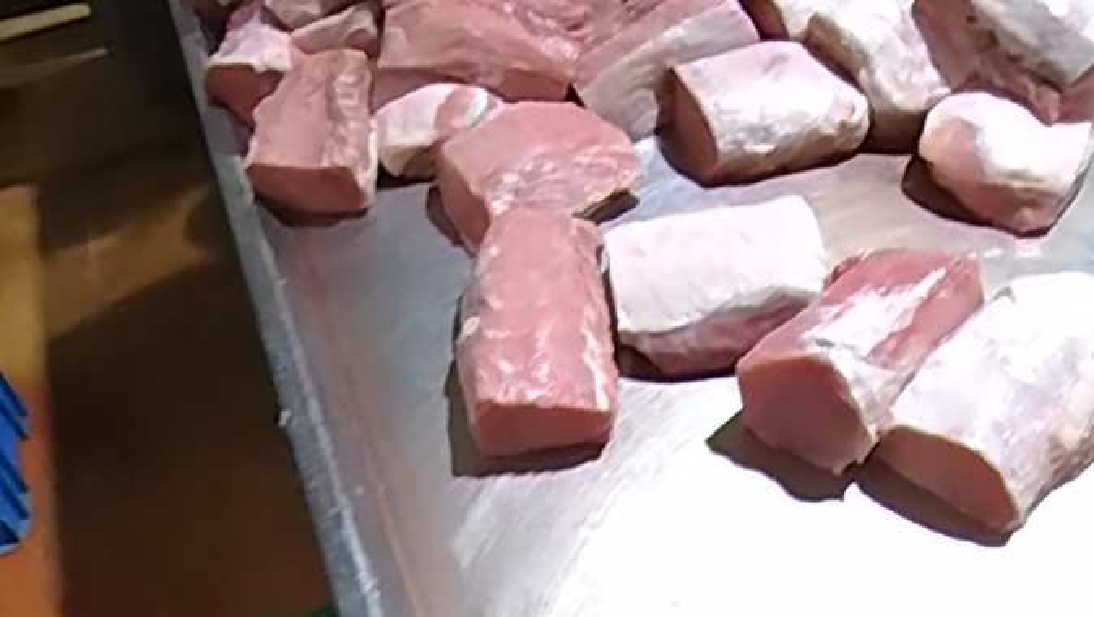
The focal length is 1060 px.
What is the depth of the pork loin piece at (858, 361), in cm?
71.4
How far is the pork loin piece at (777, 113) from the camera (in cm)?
92.5
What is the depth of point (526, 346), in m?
0.742
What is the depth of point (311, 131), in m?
0.916
